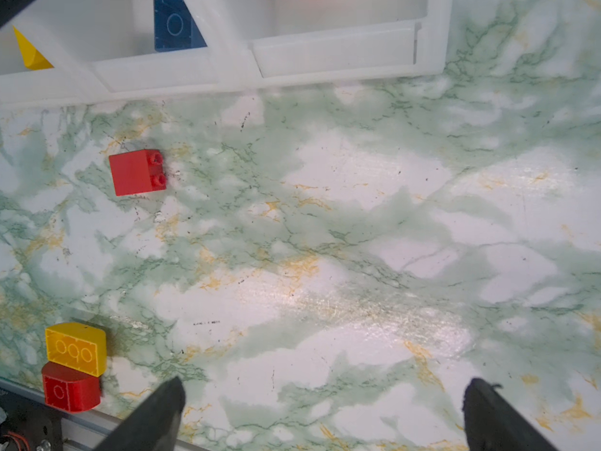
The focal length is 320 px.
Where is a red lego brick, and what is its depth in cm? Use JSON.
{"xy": [139, 176], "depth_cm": 26.1}
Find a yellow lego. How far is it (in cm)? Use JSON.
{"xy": [75, 342], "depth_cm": 30.2}
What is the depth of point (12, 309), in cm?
35.5
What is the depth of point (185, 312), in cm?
28.6
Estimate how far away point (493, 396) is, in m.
0.084
